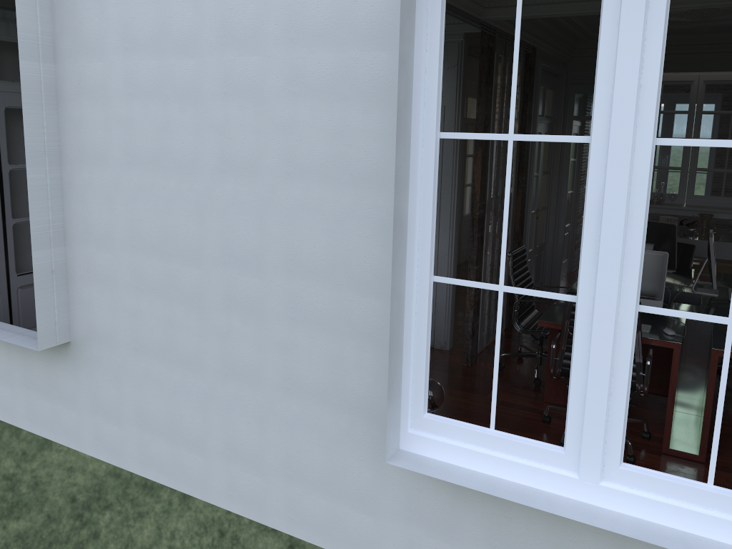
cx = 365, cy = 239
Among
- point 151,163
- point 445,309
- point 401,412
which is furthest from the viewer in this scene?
point 445,309

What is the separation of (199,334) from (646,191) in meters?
2.22

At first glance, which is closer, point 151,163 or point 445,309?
point 151,163

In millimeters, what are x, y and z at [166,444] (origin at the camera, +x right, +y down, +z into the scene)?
(-1096, 1129, 3472)

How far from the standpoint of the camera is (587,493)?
2231mm

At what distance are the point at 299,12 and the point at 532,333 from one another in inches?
130

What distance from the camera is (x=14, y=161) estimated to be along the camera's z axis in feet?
17.7

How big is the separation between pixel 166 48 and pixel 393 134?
1.30m

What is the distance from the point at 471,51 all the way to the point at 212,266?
5.99 meters

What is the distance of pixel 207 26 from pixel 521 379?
364cm

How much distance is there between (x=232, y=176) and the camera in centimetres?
298

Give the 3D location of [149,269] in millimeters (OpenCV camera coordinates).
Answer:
(-1142, 162, 3344)

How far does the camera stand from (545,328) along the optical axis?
5008 millimetres

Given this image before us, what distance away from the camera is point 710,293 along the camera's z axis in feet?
16.6

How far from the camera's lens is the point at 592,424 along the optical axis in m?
2.19

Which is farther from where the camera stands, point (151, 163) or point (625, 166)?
point (151, 163)

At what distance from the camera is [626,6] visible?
6.43 feet

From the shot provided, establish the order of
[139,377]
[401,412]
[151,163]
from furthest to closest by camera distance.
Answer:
[139,377] > [151,163] > [401,412]

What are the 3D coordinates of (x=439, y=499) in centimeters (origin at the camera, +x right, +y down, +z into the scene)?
(31, 110, 268)

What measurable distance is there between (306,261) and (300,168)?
416 mm

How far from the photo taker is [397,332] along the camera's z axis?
2.44m

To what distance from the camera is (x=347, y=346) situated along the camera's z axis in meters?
2.80

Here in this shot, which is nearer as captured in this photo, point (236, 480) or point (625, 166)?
point (625, 166)
